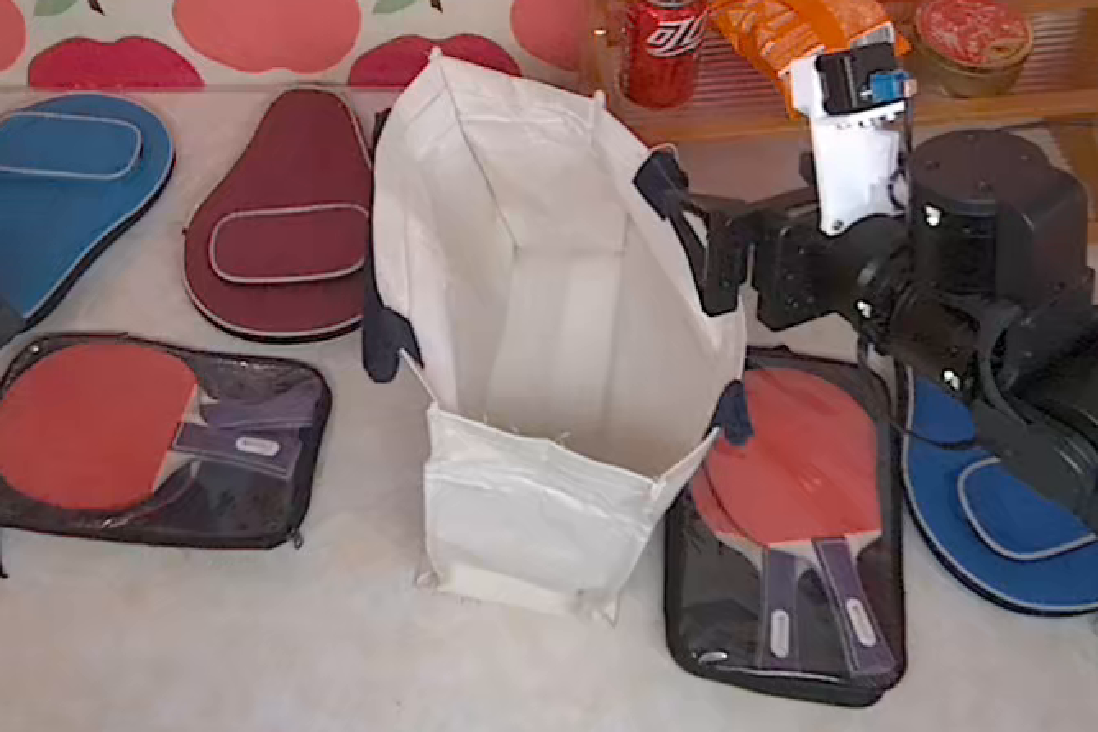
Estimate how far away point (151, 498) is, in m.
0.92
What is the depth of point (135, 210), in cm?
110.2
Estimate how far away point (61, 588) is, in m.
0.92
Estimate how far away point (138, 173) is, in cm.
111.9
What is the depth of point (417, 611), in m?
0.90
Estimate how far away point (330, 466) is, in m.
0.97
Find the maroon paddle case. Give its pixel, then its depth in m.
(284, 219), 1.067 m
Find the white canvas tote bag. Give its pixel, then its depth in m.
(521, 291), 1.063 m
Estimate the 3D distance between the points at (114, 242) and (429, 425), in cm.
49.3
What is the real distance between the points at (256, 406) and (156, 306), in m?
0.15
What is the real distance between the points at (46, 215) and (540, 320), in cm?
46.0
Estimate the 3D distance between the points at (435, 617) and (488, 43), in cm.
57.5
